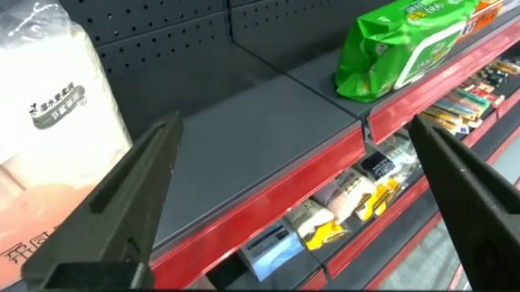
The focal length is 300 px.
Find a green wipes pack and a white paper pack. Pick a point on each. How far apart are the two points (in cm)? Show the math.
Green wipes pack: pixel (408, 32), depth ≈ 32.2 cm
White paper pack: pixel (41, 141), depth ≈ 20.4 cm
Difference in the image plane ≈ 32.6 cm
Depth difference = 32.2 - 20.4 = 11.8 cm
Distance = √(difference in the image plane² + depth difference²) = √(32.6² + 11.8²) = 34.7 cm
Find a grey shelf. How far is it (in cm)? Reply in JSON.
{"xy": [240, 141], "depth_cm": 34.9}
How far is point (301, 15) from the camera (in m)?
0.632
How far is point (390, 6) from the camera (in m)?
0.375
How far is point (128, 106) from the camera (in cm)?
40.9
